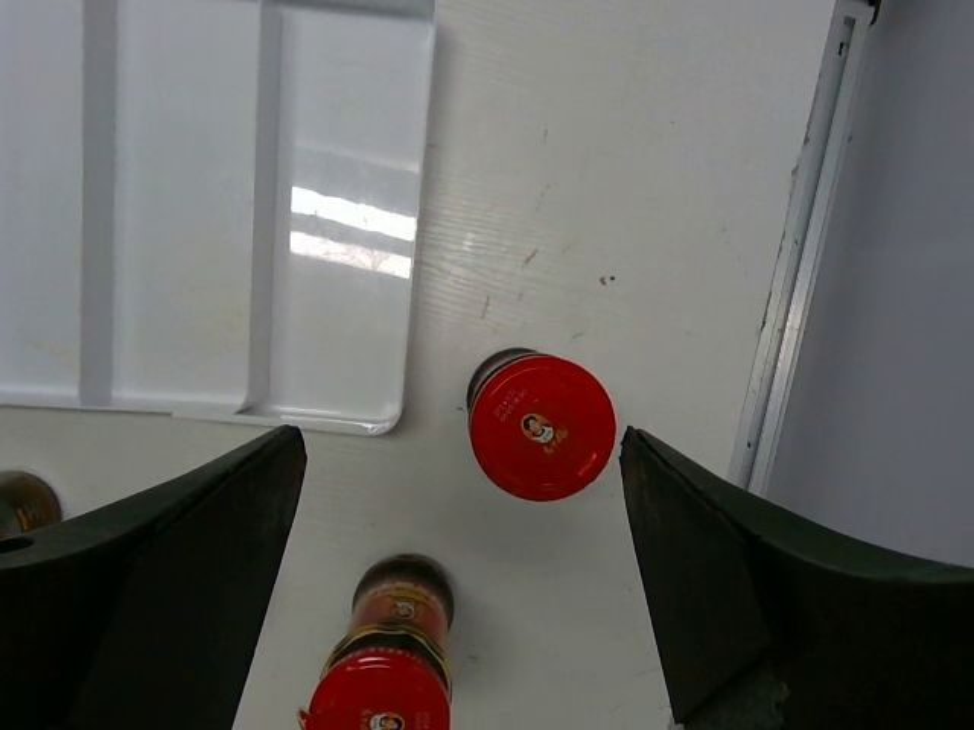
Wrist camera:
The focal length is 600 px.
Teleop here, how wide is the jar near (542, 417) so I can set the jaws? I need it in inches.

~2.6 in

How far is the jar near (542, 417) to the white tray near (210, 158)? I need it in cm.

~27.6 cm

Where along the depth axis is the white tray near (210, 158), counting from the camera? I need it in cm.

~37.5 cm

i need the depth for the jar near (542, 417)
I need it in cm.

~26.7 cm

